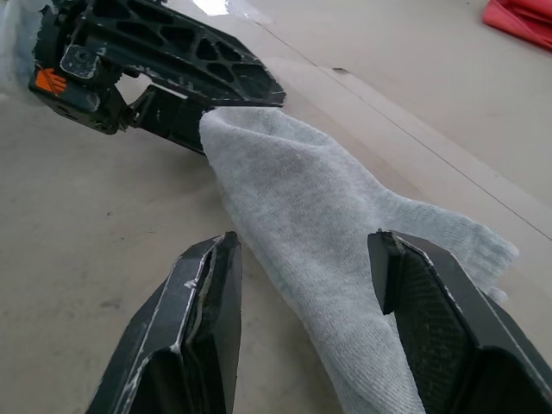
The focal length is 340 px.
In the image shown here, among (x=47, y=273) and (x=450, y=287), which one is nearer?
(x=450, y=287)

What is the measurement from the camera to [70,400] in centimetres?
11.8

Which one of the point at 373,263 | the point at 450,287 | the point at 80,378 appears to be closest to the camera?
the point at 450,287

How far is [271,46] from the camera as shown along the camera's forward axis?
0.315 metres

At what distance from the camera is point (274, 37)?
327mm

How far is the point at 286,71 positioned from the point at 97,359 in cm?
24.5

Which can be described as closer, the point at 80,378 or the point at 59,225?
the point at 80,378

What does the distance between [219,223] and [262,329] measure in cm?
5.7

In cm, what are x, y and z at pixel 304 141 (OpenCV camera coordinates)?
(1.5, -3.4, 18.0)

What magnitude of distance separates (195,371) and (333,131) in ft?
0.635

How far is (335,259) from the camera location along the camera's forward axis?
131 mm

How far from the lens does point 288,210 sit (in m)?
0.140

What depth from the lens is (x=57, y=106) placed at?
140 mm

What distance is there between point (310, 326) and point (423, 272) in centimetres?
6.3

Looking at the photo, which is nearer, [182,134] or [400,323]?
[400,323]

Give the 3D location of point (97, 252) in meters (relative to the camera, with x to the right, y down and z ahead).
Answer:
(-0.084, 0.022, 0.158)

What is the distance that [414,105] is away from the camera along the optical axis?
254 millimetres

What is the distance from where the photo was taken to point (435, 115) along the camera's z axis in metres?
0.245

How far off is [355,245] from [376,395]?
0.052 m

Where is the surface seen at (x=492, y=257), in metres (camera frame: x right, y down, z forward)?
(0.093, 0.022, 0.143)

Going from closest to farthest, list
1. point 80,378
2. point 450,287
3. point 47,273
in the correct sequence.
point 450,287, point 80,378, point 47,273

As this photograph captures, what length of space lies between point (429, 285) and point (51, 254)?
0.163 m

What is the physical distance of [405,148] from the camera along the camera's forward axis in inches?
8.57
